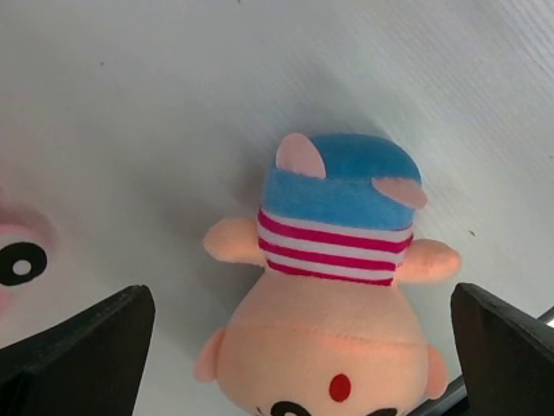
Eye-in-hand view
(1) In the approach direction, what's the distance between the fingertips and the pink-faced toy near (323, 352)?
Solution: 1.4 inches.
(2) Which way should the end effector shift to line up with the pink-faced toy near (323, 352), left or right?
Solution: Right.
